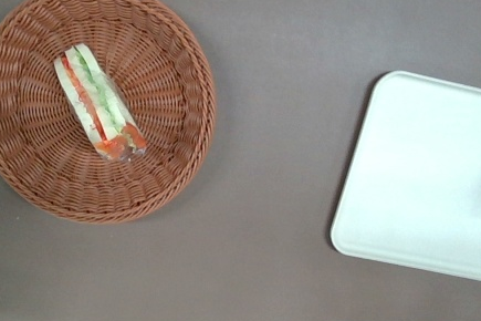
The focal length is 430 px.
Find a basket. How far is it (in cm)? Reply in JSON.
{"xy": [23, 152], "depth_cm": 56.1}
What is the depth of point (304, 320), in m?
0.65
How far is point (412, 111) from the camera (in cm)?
58.2
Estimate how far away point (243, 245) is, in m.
0.62
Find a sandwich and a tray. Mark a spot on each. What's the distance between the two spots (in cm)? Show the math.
Sandwich: at (96, 103), depth ≈ 47.1 cm
Tray: at (431, 192), depth ≈ 61.0 cm
Difference in the image plane ≈ 46.4 cm
Depth difference = 61.0 − 47.1 = 13.9 cm
Straight-line distance = √(difference in the image plane² + depth difference²) = √(46.4² + 13.9²) = 48.4 cm
